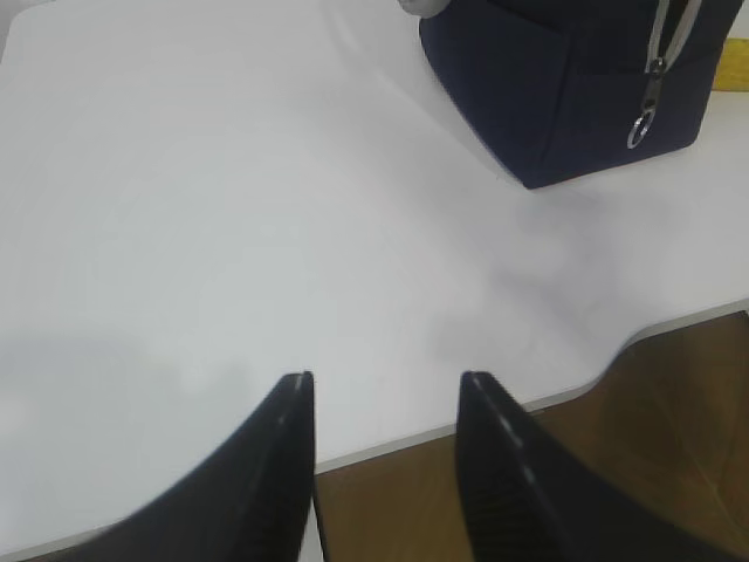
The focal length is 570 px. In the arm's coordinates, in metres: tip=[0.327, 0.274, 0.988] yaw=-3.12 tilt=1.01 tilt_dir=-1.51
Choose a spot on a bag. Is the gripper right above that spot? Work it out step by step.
Bag: at (574, 82)
Going straight down, the gripper lands: below the image
Gap right in the image ≈ 0.114 m
Gap up in the image ≈ 0.263 m
Image right, in the arm's axes = (cos(yaw), sin(yaw)) = (cos(-3.12), sin(-3.12)) = (-1.000, -0.022)
Image up, in the arm's axes = (-sin(yaw), cos(yaw)) = (0.022, -1.000)
Move = gap right × image right + gap up × image up = 0.114 × (-1.000, -0.022) + 0.263 × (0.022, -1.000) = (-0.108, -0.266) m
New position = tip + move = (0.327, 0.274) + (-0.108, -0.266) = (0.219, 0.008) m
Length of the move = √((-0.108)² + (-0.266)²) = 0.287 m
Lined up (within 0.02 m)? 0.287 ≥ 0.02, so no
